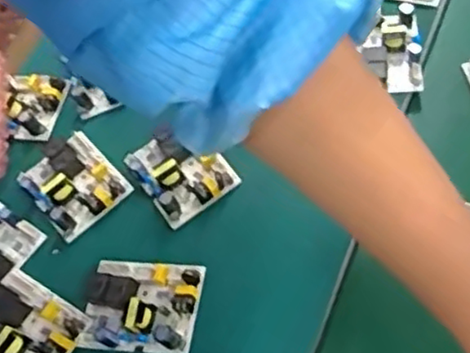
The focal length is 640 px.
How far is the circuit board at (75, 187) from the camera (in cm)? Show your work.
Endpoints: (45, 144), (104, 216)
Physical span ~ 7.2 cm
Apparent span = sqrt((104 - 45)**2 + (216 - 144)**2) = 93 px
Distance from the camera = focal length * physical span / apparent span = 640 * 7.2 / 93 = 49.5 cm
